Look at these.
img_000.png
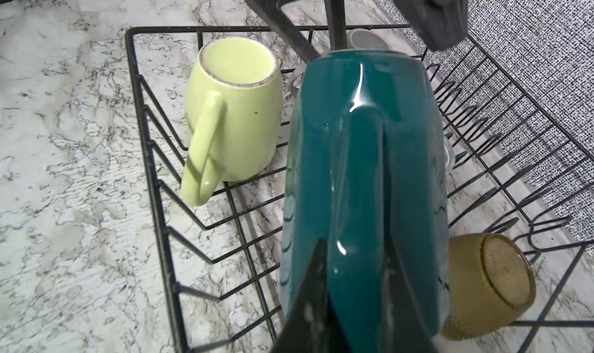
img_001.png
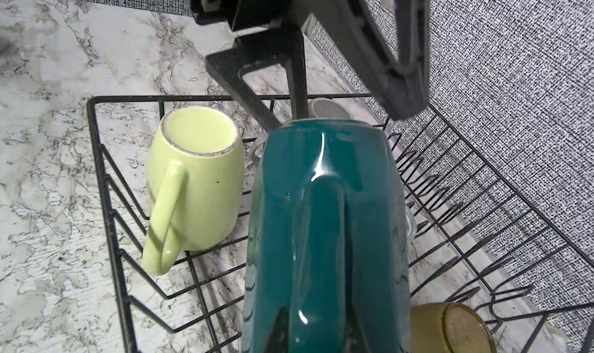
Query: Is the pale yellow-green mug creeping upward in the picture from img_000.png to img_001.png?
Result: no
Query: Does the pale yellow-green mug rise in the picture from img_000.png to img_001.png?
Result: no
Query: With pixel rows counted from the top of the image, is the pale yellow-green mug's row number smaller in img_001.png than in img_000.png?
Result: no
